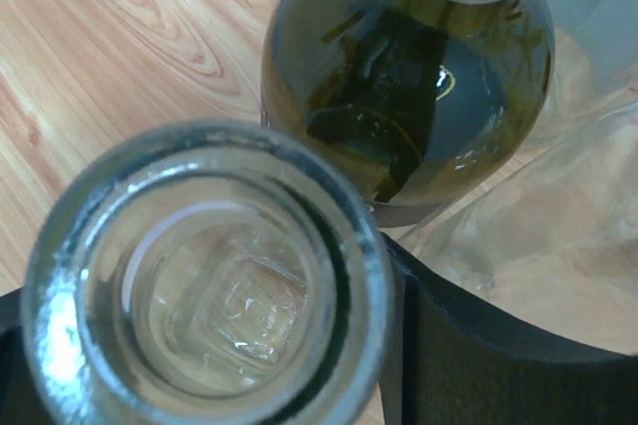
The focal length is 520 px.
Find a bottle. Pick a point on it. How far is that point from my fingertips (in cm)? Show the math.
Where the fingertips would meet: pixel (250, 246), depth: about 14.9 cm
Bottle: pixel (408, 55), depth: about 10.5 cm
Forward = object depth - fingertip depth = 10.5 - 14.9 = -4.4 cm
Right of the fingertips: about 3.4 cm
Down from the fingertips: about -4.5 cm
Total distance = sqrt(forward^2 + right^2 + down^2) = sqrt((-4.4)^2 + 3.4^2 + (-4.5)^2) = 7.2 cm
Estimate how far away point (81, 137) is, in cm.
32.0
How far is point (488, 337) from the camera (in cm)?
7.5
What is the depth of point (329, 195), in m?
0.08
